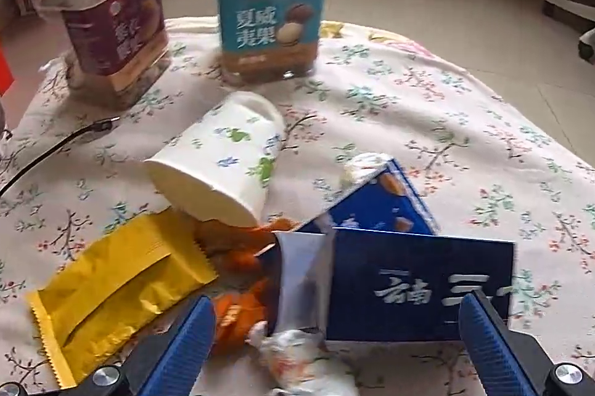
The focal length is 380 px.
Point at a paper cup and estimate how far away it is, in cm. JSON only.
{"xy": [222, 169], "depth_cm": 22.4}
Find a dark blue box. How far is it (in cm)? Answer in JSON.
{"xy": [407, 292], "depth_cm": 18.3}
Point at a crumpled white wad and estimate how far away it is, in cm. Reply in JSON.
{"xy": [321, 391], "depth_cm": 17.7}
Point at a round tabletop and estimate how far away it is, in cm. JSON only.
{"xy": [500, 138], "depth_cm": 33.2}
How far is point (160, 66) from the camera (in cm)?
34.0
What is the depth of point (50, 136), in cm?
28.5
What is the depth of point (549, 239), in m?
0.278
